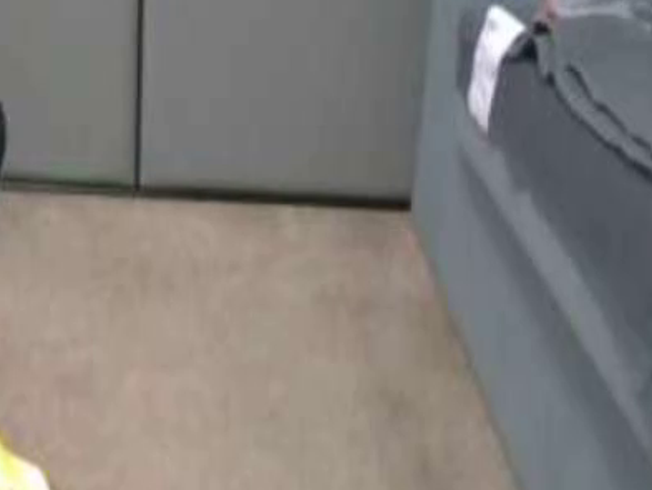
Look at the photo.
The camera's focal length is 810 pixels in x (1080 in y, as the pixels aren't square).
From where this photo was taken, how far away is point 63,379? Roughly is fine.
86 centimeters
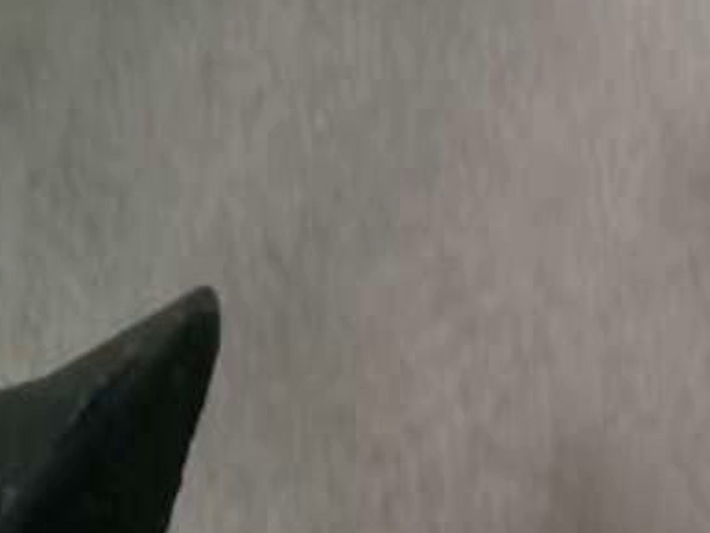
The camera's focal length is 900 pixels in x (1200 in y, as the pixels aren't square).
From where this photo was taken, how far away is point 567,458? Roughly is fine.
21 centimeters
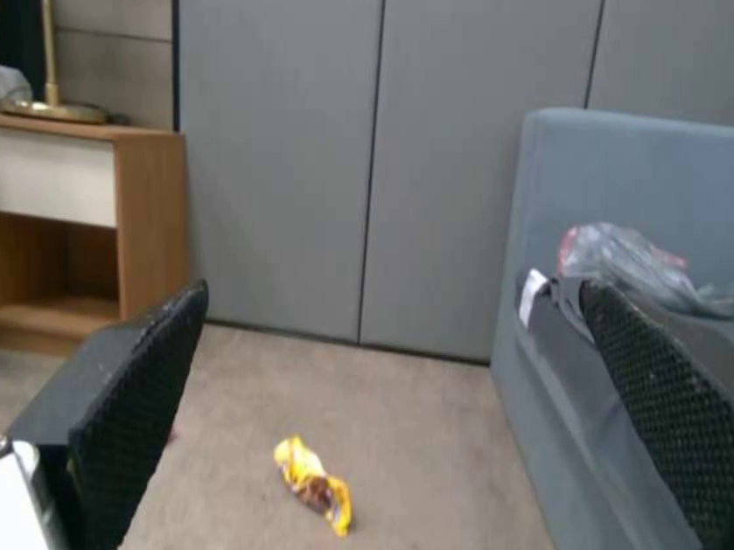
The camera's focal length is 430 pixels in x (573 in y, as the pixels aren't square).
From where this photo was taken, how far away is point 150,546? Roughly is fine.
65 centimeters
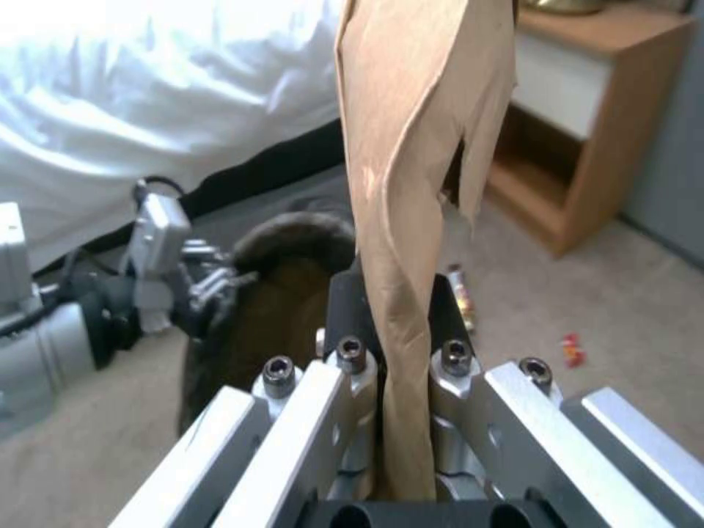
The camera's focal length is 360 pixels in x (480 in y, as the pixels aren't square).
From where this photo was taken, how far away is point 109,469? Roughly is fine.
70 centimeters
